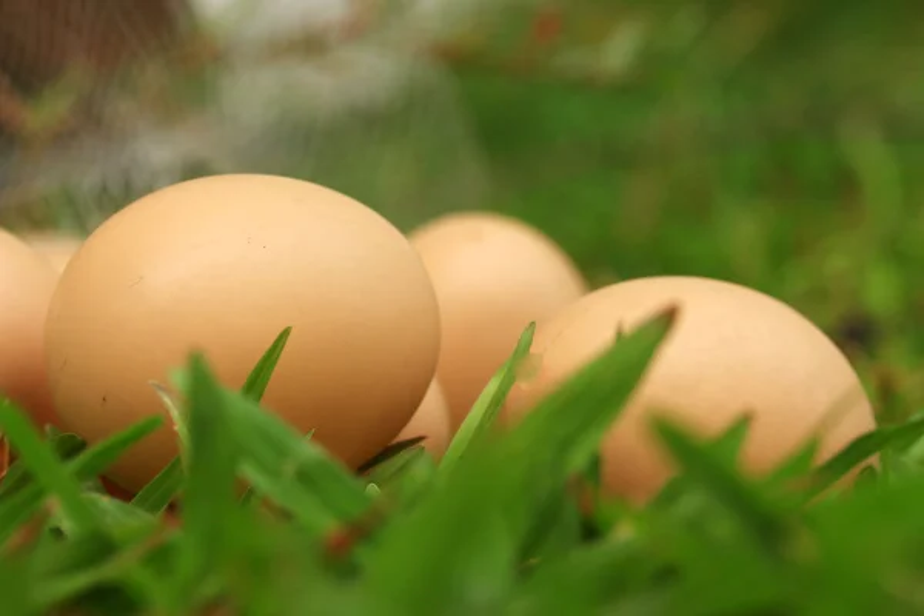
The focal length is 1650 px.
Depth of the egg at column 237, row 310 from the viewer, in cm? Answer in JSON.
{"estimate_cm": 24.6}
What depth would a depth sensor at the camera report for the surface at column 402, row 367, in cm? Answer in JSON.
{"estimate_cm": 25.4}
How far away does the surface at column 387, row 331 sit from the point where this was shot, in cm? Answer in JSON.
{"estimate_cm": 25.2}
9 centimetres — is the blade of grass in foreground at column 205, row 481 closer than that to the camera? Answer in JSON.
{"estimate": false}
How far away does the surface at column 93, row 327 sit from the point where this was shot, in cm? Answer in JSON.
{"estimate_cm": 24.9}
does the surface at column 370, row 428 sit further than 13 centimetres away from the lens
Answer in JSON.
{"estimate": true}
